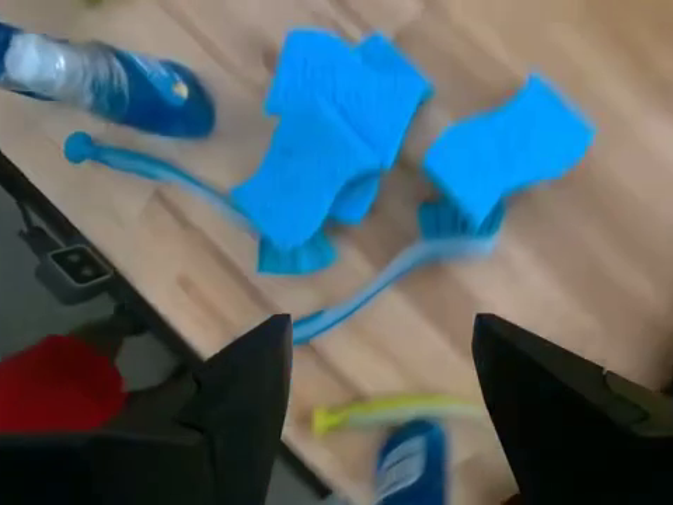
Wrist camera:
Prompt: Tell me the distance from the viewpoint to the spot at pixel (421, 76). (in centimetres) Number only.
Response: 32.9

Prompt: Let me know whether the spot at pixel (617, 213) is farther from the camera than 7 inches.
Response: yes

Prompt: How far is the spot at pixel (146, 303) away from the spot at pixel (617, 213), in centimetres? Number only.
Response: 42.6

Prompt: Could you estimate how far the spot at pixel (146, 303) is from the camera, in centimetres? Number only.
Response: 45.3

